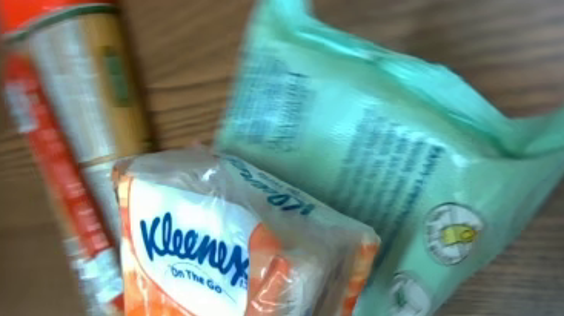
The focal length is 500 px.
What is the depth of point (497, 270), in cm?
20.0
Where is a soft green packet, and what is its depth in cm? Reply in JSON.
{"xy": [358, 120], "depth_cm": 10.3}
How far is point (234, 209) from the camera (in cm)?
9.1
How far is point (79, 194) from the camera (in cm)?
27.3
